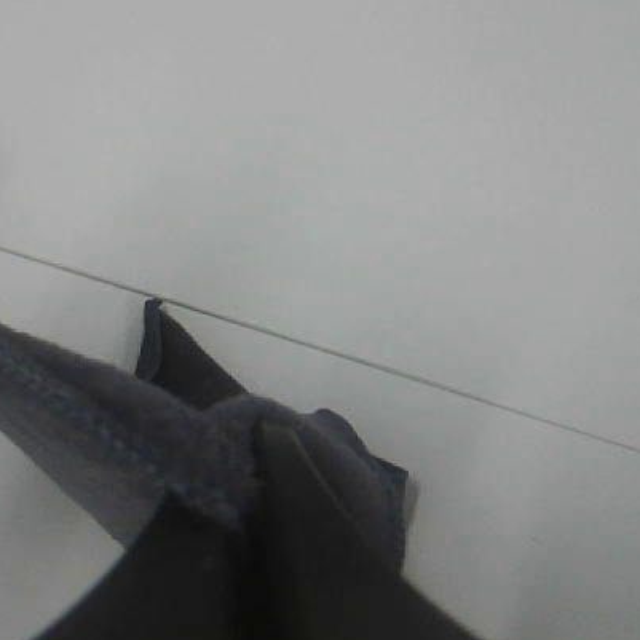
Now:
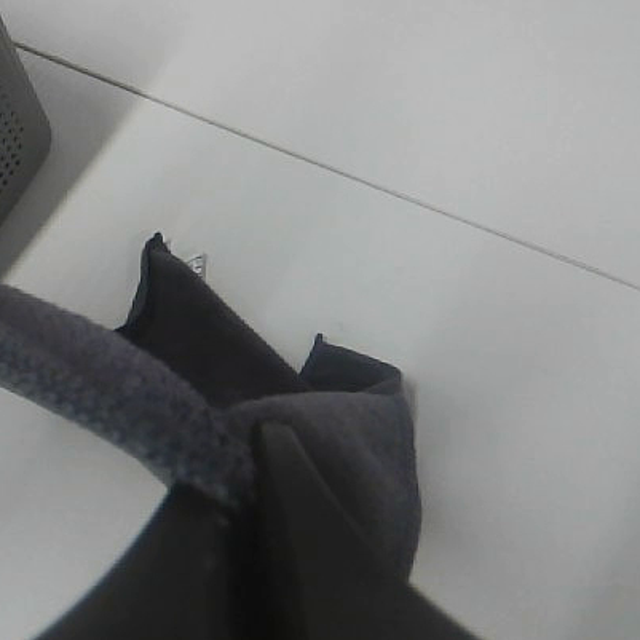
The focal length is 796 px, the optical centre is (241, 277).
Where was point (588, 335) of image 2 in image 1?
[450, 461]
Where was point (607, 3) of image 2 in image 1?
[434, 125]
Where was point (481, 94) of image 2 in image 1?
[324, 218]
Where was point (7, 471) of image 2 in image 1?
out of view
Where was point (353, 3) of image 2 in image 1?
[192, 132]
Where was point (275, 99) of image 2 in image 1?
[117, 232]
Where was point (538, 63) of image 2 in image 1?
[375, 184]
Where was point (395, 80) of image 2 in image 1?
[238, 207]
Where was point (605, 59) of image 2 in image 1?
[437, 178]
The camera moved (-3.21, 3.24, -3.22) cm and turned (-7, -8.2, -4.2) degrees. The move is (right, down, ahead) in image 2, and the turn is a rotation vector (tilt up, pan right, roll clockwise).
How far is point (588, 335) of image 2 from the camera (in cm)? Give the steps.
Same point in image 1: (450, 461)
Lens distortion: small
With the camera's turn undone = (450, 461) rotated by (7, 8.2, 4.2) degrees = (560, 386)
Parallax in y = 386 - 335 = 51 px
Pixels from centre = 386 - 277 = 109 px
Depth = (focal length * move down - pixels from centre * move ahead) / parallax = (796 * 3.24 - 109 * (-3.22)) / 51 = (2579.04 - (-350.98)) / 51 = 2930.02 / 51 = 57.5 cm
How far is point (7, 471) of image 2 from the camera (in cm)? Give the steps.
Same point in image 1: out of view, so can't triangulate
Depth ~ 57.6 cm
